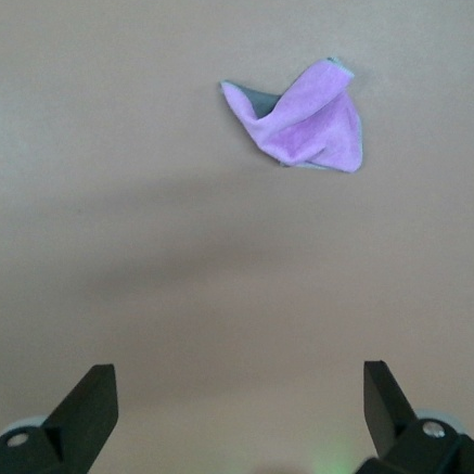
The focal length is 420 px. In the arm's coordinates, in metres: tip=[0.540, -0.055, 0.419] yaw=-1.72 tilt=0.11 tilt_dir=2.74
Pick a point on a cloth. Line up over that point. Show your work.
Cloth: at (305, 127)
Where the gripper would land: (267, 191)
Offset right in the image ≈ 0.050 m
Offset up in the image ≈ 0.085 m
Image right, in the arm's axes = (cos(yaw), sin(yaw)) = (cos(-1.72), sin(-1.72)) = (-0.149, -0.989)
Image up, in the arm's axes = (-sin(yaw), cos(yaw)) = (0.989, -0.149)
Move = offset right × image right + offset up × image up = 0.050 × (-0.149, -0.989) + 0.085 × (0.989, -0.149) = (0.077, -0.062) m
Goal = tip + move = (0.540, -0.055) + (0.077, -0.062) = (0.617, -0.117) m
Distance to move = √(0.077² + (-0.062)²) = 0.099 m
Lined up to begin with (within 0.02 m)? 0.099 ≥ 0.02, so no
